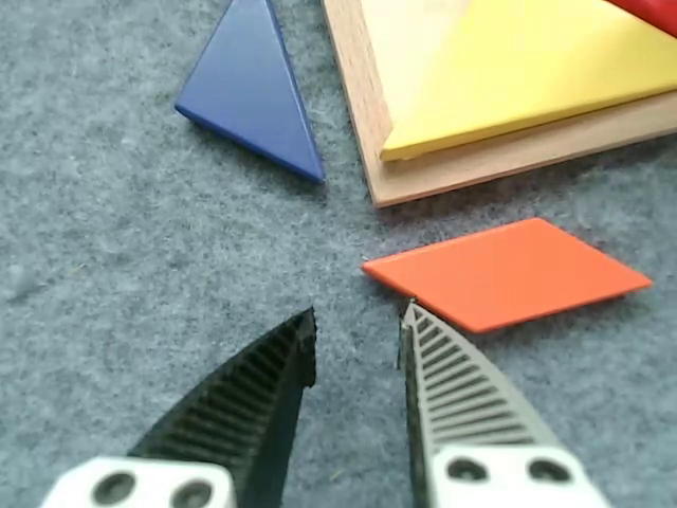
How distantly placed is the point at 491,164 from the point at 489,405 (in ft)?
0.216

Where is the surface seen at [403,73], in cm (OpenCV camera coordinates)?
(1.9, -5.1, 13.5)

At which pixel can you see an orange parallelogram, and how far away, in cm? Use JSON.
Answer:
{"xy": [508, 273], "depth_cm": 12.3}

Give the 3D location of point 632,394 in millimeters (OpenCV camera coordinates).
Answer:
(79, 38, 129)

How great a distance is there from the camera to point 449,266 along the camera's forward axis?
12.4 centimetres

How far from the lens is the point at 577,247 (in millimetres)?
124

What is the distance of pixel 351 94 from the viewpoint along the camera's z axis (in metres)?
0.130

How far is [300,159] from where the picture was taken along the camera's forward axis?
12.8 centimetres

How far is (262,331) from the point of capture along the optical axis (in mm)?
134

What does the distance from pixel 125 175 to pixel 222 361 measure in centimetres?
6.1

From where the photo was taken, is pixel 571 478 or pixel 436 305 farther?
pixel 436 305

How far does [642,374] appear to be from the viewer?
5.09 inches

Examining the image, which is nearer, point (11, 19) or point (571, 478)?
point (571, 478)

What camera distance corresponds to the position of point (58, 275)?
5.42 inches

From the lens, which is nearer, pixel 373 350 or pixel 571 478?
pixel 571 478

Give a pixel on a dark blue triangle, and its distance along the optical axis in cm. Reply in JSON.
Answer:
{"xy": [255, 89], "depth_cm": 13.0}

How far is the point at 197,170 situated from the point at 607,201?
0.116 metres

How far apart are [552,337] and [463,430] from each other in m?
0.062

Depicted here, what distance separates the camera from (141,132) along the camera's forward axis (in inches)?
5.50
